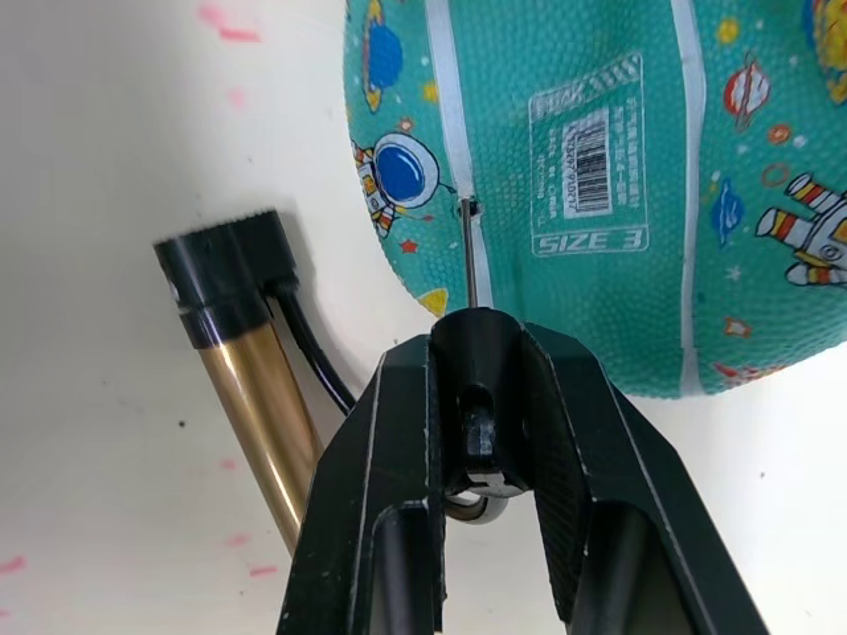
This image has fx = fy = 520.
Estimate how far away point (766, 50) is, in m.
0.103
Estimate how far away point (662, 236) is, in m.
0.125
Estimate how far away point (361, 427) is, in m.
0.070
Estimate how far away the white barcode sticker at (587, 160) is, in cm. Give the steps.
Actual size ≈ 4.5 cm
Opposite edges: (584, 76), (591, 252)
Apparent size = sqrt((591 - 584)^2 + (252 - 76)^2) = 176 px
Depth = focal length * actual size / apparent size = 520 * 4.5 / 176 = 13.3 cm
